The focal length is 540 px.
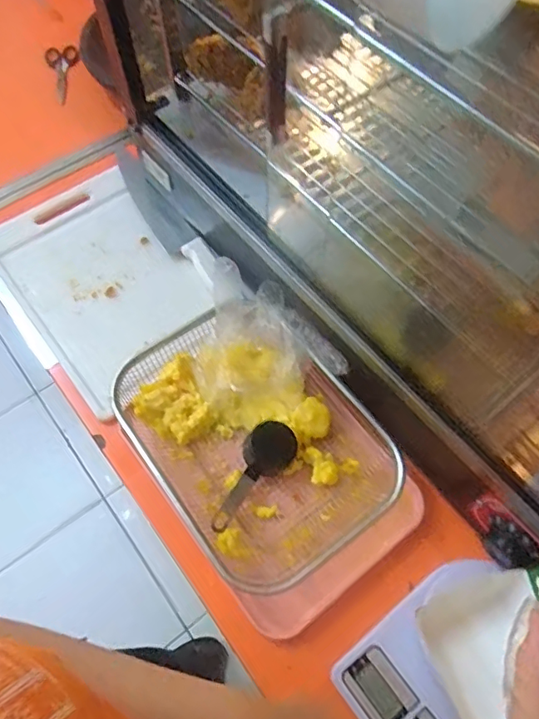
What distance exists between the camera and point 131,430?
594 millimetres

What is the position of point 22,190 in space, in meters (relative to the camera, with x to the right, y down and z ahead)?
(-0.372, -0.254, 0.806)

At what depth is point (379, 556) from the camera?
54.3 cm

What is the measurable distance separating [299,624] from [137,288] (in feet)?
1.511

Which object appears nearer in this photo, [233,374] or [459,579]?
[459,579]

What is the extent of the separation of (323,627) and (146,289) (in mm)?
469

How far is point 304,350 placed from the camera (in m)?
0.572

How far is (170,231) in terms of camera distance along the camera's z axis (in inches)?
29.44

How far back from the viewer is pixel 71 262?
2.428 feet

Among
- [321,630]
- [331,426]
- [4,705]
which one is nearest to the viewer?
[4,705]

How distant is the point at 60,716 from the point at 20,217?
0.702m

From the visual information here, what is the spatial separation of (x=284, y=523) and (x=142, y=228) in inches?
17.71

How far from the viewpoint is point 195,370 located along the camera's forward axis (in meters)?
0.566

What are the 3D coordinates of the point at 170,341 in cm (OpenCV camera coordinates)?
(-11.5, -2.1, 62.3)

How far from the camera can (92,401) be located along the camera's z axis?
74.0 centimetres

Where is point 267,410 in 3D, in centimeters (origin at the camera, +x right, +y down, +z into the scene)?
(-0.2, 6.0, 62.7)

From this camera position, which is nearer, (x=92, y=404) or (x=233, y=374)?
(x=233, y=374)

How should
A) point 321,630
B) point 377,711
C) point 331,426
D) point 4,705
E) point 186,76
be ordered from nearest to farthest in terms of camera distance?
1. point 4,705
2. point 377,711
3. point 321,630
4. point 331,426
5. point 186,76

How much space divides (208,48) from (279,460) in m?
0.508

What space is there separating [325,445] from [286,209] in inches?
11.28

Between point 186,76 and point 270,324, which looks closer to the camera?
point 270,324

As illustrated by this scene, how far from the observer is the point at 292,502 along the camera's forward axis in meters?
0.574

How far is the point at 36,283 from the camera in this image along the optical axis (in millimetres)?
732
